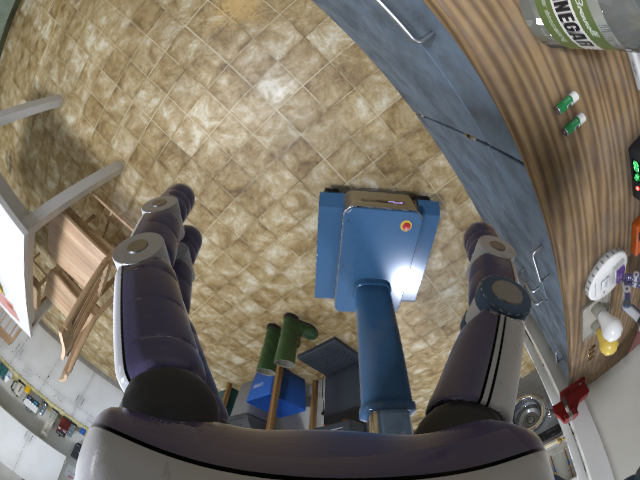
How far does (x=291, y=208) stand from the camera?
1.344 meters

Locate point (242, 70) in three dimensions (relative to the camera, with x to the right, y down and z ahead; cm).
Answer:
(-33.2, -72.5, 100.2)

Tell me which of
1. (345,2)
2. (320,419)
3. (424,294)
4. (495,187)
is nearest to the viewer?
(345,2)

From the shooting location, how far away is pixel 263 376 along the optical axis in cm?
203.1

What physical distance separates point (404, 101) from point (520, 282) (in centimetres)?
100.0

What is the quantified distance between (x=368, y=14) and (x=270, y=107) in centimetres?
69.9

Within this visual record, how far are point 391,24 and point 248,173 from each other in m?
0.968

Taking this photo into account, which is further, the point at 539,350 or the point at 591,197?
the point at 539,350

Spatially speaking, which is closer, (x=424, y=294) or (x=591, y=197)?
(x=591, y=197)

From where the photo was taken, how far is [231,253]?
59.26 inches

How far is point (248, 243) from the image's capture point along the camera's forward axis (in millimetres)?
1464

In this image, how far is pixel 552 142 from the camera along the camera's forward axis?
0.893ft

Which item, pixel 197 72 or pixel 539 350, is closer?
pixel 197 72

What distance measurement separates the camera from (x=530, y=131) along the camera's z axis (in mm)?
270

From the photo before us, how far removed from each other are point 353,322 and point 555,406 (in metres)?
1.303

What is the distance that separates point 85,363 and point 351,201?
414.7 centimetres

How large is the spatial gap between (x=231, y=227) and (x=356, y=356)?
1.265 meters

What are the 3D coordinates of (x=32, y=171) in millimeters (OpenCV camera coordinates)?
(-2167, -516, 1231)

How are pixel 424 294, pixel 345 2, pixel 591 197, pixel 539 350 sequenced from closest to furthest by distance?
pixel 591 197 < pixel 345 2 < pixel 539 350 < pixel 424 294

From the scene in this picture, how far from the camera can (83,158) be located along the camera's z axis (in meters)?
1.204

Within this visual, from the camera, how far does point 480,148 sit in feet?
1.773

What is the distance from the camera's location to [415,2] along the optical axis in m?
0.274

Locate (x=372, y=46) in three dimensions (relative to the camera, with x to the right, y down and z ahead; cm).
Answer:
(16.1, -59.3, 69.6)
